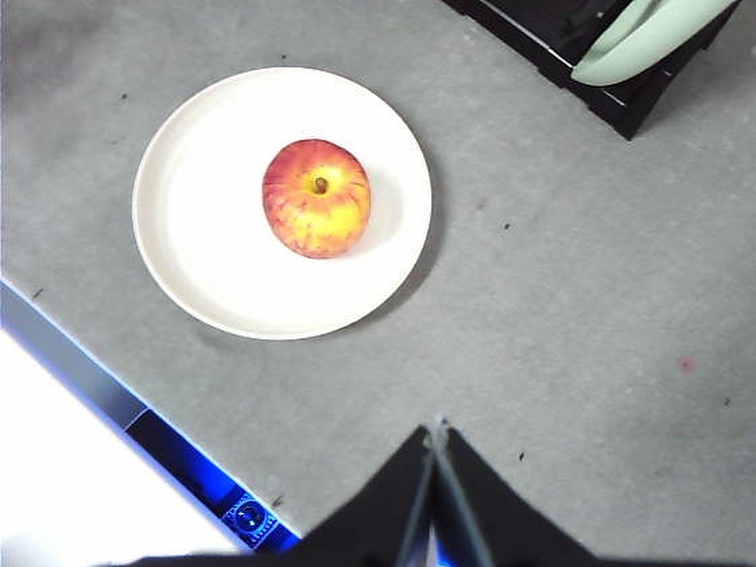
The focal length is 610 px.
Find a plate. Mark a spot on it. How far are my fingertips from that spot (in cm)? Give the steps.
Where the fingertips would meet: pixel (441, 438), depth ≈ 13.4 cm
Plate: pixel (210, 249), depth ≈ 42.8 cm
Forward = object depth − fingertip depth = 42.8 − 13.4 = 29.4 cm
Right of the fingertips ≈ -16.2 cm
Down from the fingertips ≈ -7.6 cm
Straight-line distance = √(forward² + right² + down²) = √(29.4² + (-16.2)² + (-7.6)²) = 34.4 cm
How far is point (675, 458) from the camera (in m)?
0.411
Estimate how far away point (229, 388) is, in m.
0.409
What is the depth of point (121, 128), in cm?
44.9
